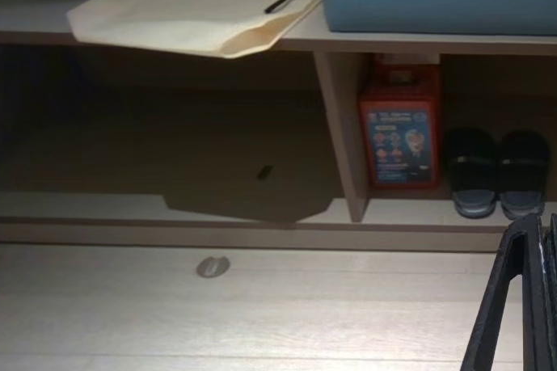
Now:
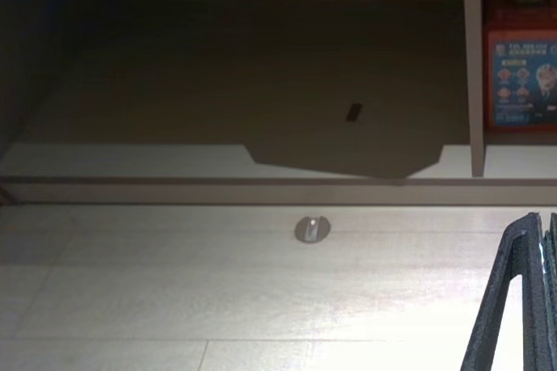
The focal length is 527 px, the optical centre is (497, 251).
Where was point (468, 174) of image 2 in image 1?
[348, 219]
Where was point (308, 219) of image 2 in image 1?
[210, 259]
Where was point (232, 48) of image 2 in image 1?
[171, 123]
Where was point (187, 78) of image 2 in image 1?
[127, 144]
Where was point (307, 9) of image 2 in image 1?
[243, 95]
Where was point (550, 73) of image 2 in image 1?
[417, 137]
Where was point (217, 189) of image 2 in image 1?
[131, 230]
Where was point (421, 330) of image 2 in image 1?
[288, 350]
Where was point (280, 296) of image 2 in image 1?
[169, 319]
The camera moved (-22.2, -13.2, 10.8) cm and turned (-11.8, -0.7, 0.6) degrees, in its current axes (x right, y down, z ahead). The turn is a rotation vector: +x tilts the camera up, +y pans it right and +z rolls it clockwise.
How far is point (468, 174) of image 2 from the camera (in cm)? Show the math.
In image 1: (348, 219)
Lens distortion: small
With the camera's turn undone = (348, 219) rotated by (11.8, 0.7, -0.6) degrees = (349, 109)
Shift in x = 349 - 468 = -119 px
Pixels from centre = 349 - 497 = -148 px
Depth = (focal length * move right - pixels from centre * move ahead) / shift = (527 * (-22.2) - (-148) * 10.8) / (-119) = (-11699.4 - (-1598.4)) / (-119) = -10101 / (-119) = 84.9 cm
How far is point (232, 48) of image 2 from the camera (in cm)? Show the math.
In image 1: (171, 123)
Lens distortion: small
With the camera's turn undone = (171, 123) rotated by (11.8, 0.7, -0.6) degrees = (154, 6)
Shift in x = 154 - 232 = -78 px
Pixels from centre = 154 - 497 = -343 px
Depth = (focal length * move right - pixels from centre * move ahead) / shift = (527 * (-22.2) - (-343) * 10.8) / (-78) = (-11699.4 - (-3704.4)) / (-78) = -7995 / (-78) = 102.5 cm
